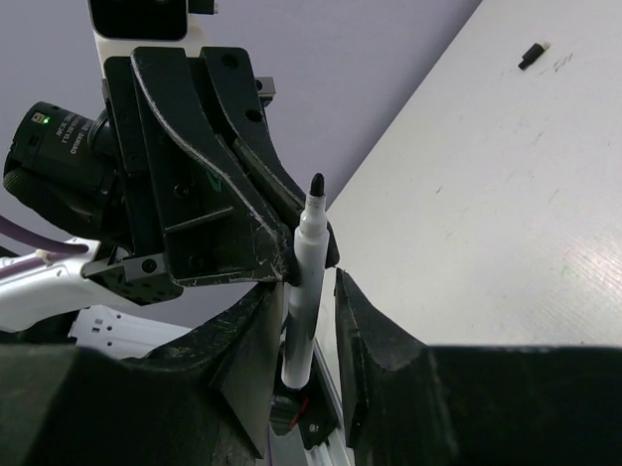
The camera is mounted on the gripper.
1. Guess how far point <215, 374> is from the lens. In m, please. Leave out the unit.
0.067
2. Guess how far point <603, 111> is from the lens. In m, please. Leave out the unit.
0.409
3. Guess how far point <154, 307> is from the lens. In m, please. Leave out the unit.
0.839
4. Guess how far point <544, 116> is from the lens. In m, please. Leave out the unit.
0.466
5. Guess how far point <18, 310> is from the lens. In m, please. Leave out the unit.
0.364
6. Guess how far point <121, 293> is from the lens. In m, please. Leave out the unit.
0.309
